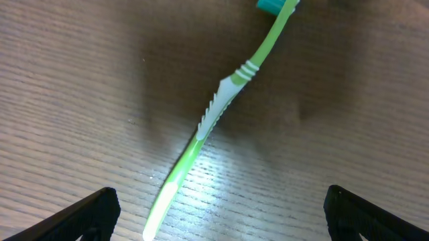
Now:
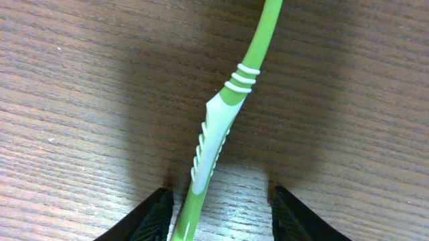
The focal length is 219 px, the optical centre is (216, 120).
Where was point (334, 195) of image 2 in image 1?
[326, 168]
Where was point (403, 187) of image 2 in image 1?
[378, 165]
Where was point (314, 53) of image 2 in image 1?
[309, 66]
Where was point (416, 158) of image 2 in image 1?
[386, 142]
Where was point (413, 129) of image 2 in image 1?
[382, 121]
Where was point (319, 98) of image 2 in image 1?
[313, 97]
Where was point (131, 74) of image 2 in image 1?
[187, 78]
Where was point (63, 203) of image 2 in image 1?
[132, 167]
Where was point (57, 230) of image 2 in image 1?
[125, 187]
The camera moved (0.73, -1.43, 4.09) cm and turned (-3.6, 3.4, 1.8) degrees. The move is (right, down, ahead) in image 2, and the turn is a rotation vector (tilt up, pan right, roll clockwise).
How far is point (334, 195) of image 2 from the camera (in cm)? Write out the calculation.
Same point in image 1: (326, 168)
Lens distortion: small
With the camera's turn undone = (326, 168) rotated by (3.6, -3.4, -1.8) degrees = (310, 150)
Parallax in y = 150 − 195 = -45 px
Pixels from centre = 150 − 120 = 30 px
Depth = (focal length × move down − pixels from centre × move ahead) ÷ parallax = (219 × (-1.43) − 30 × 4.09) ÷ (-45) = (-313.17 − 122.7) ÷ (-45) = -435.87 ÷ (-45) = 9.7 cm
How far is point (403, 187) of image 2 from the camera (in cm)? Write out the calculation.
Same point in image 1: (378, 165)
Lens distortion: small
With the camera's turn undone = (378, 165) rotated by (3.6, -3.4, -1.8) degrees = (358, 145)
Parallax in x = 358 − 403 = -45 px
Pixels from centre = 358 − 216 = 142 px
Depth = (focal length × move right − pixels from centre × move ahead) ÷ parallax = (219 × 0.73 − 142 × 4.09) ÷ (-45) = (159.87 − 580.78) ÷ (-45) = -420.91 ÷ (-45) = 9.4 cm
